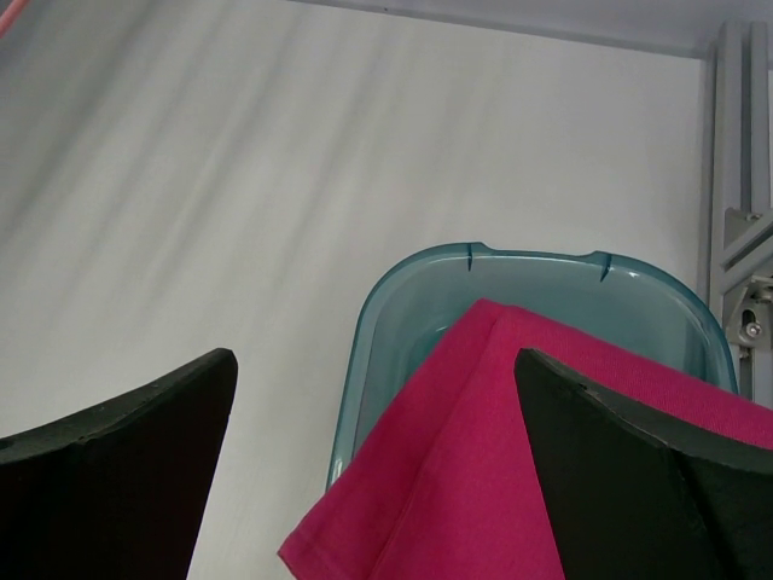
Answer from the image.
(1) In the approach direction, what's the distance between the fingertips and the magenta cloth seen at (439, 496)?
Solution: Something like 2.0 centimeters.
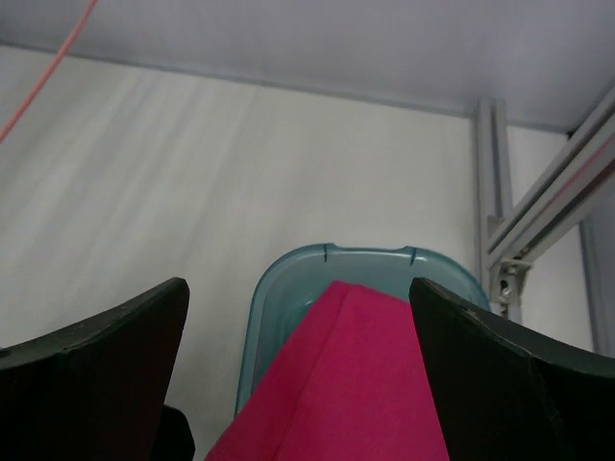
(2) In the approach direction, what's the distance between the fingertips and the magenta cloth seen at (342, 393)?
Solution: Something like 4.0 centimeters.
